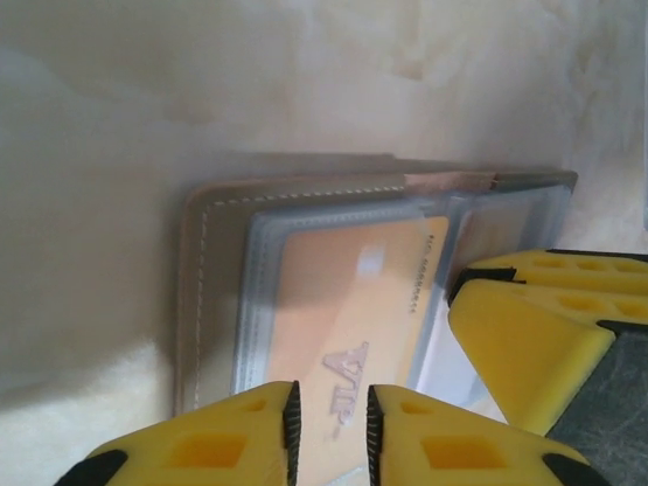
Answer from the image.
### Checking: how far is the spot at (230, 205) from my camera right now?
Its depth is about 9.1 centimetres.

### Is the sleeved gold card at (340, 304) less than 6 centimetres out from the lens? Answer yes or no.
no

### When you look at this photo, can you tell me which of the two, the spot at (579, 394) or the spot at (63, 9), is positioned farther away from the camera that took it?
The spot at (579, 394) is the farther one.

### What distance is the spot at (280, 365) from the camera at?
Estimated at 11.0 centimetres.

